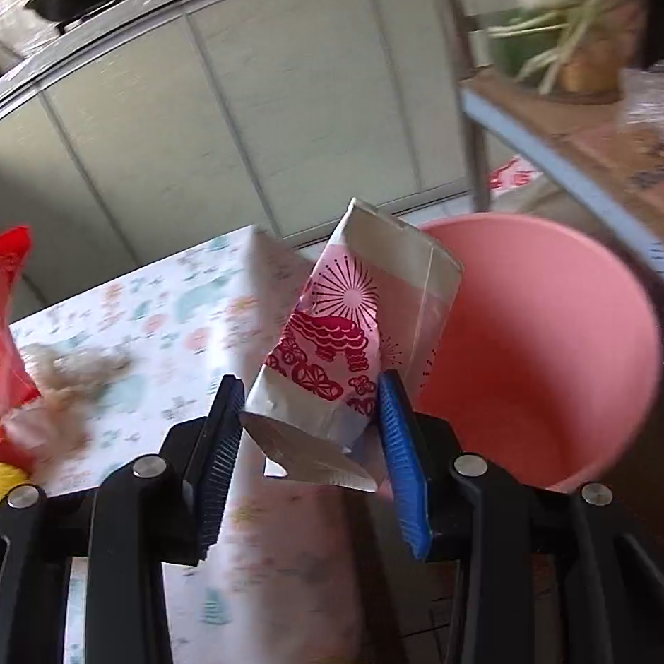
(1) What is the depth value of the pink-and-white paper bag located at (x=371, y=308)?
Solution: 129 millimeters.
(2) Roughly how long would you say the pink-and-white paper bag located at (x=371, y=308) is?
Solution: 89 millimeters.
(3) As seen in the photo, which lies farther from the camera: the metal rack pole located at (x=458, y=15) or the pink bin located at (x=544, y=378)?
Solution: The metal rack pole.
